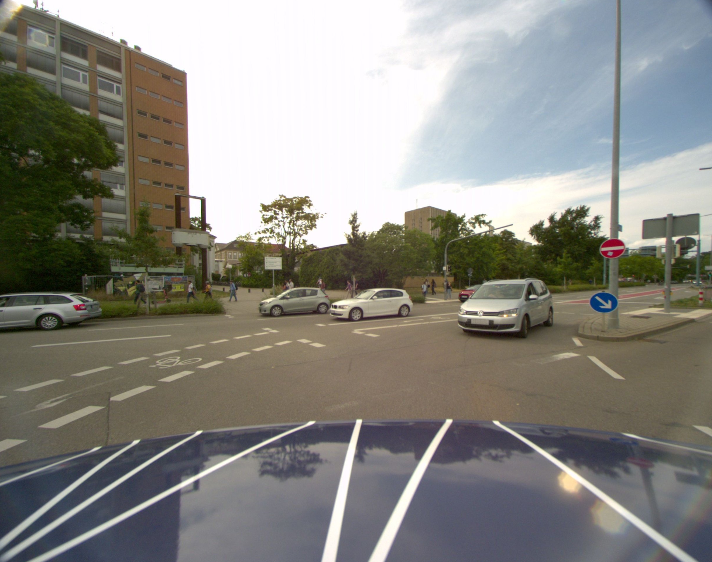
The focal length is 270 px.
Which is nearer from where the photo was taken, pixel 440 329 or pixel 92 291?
pixel 440 329

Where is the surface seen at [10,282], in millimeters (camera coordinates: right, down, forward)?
(-34194, 221, 26926)

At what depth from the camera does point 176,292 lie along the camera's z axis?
23228mm

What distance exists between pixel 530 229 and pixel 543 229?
377 centimetres

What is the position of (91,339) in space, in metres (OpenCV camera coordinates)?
(-8.79, 1.97, 8.96)

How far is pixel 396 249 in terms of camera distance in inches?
1024

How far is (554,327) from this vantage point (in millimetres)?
9388

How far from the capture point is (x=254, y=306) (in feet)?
62.5

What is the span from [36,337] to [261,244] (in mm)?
45796

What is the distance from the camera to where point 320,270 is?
39093 millimetres

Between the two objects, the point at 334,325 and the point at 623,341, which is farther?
the point at 334,325

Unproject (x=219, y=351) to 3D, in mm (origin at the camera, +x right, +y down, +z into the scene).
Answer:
(-3610, 1863, 7082)

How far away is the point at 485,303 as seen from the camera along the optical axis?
8248 millimetres

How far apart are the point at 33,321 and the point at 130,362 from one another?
8037mm

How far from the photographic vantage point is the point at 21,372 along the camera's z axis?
5.53 m

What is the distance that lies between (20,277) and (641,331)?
40.5m

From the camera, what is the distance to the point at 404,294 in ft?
46.9

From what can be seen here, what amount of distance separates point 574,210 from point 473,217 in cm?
4057

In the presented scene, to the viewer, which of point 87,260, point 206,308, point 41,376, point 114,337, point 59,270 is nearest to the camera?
point 41,376

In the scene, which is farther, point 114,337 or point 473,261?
point 473,261

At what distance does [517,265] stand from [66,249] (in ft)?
138

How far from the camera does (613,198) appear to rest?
7.30 m

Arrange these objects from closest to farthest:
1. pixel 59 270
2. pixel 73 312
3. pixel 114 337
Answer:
pixel 114 337, pixel 73 312, pixel 59 270
